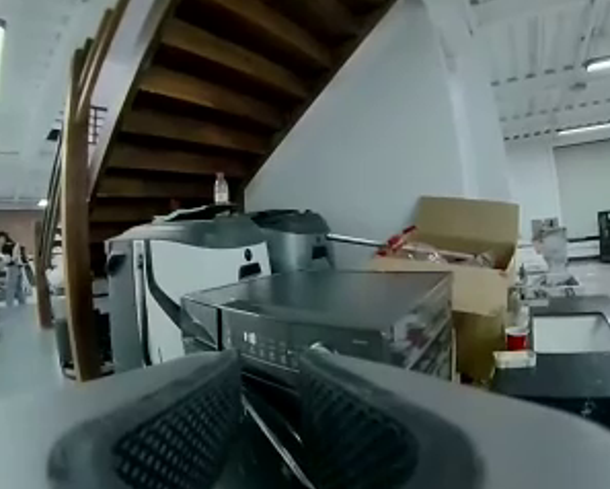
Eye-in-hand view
Question: Please determine how far apart the spot at pixel (270, 44) and the spot at pixel (346, 284) are. (in centimetres)
Answer: 143 cm

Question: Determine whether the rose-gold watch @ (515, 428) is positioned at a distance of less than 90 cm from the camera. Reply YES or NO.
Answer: not found

Question: Locate any machine and estimate the distance from the camera (centimetres).
Answer: (327, 311), 61 cm

